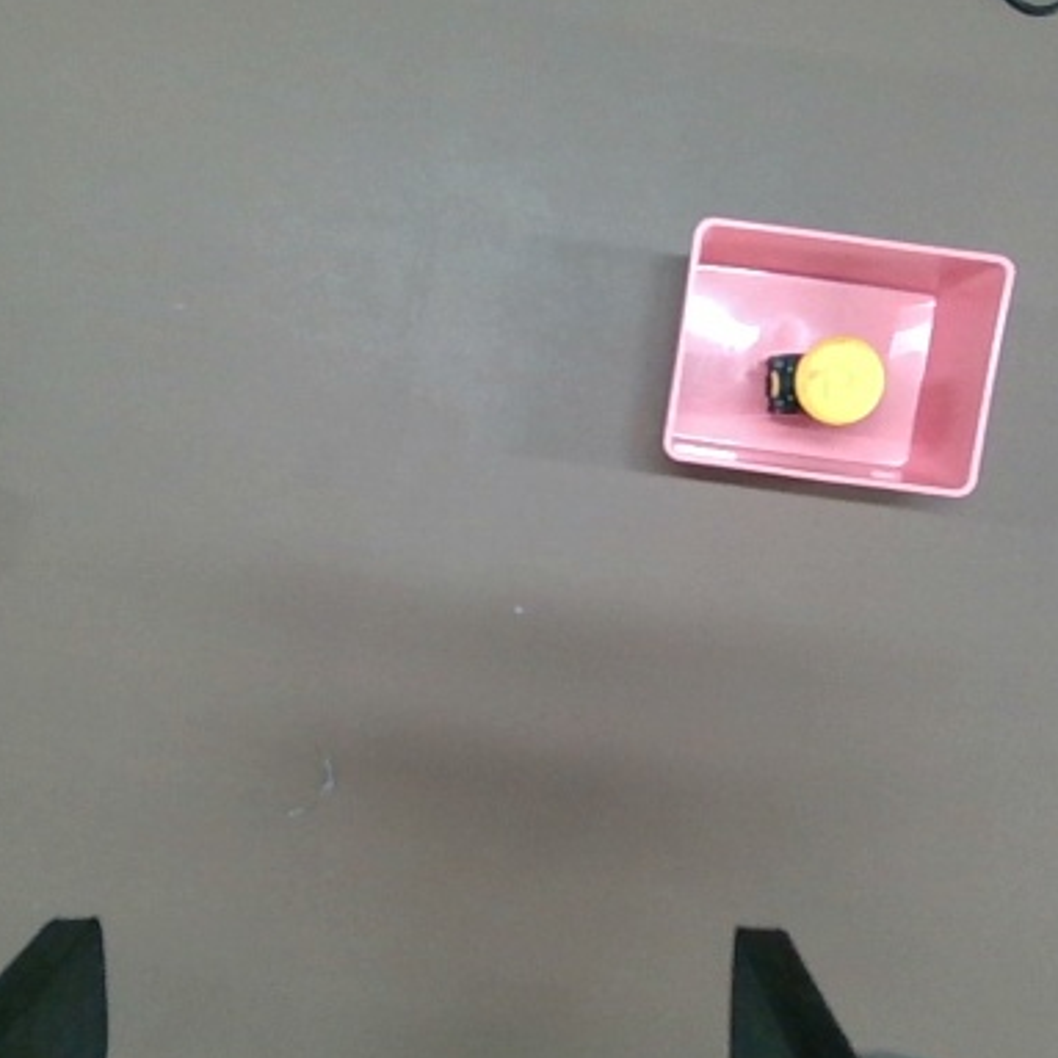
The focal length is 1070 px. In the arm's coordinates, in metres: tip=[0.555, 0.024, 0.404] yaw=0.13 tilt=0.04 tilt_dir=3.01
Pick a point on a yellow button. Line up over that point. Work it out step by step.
Yellow button: pixel (838, 382)
Where the gripper would land: (499, 595)
Error right in the image ~ 0.148 m
Error up in the image ~ 0.103 m
Image right, in the arm's axes = (cos(yaw), sin(yaw)) = (cos(0.13), sin(0.13)) = (0.992, 0.130)
Image up, in the arm's axes = (-sin(yaw), cos(yaw)) = (-0.130, 0.992)
Move = error right * image right + error up * image up = 0.148 * (0.992, 0.130) + 0.103 * (-0.130, 0.992) = (0.133, 0.121) m
Goal = tip + move = (0.555, 0.024) + (0.133, 0.121) = (0.688, 0.145) m
Distance to move = sqrt(0.133**2 + 0.121**2) = 0.180 m
Lined up before the move (within 0.02 m)? 0.180 >= 0.02, so no
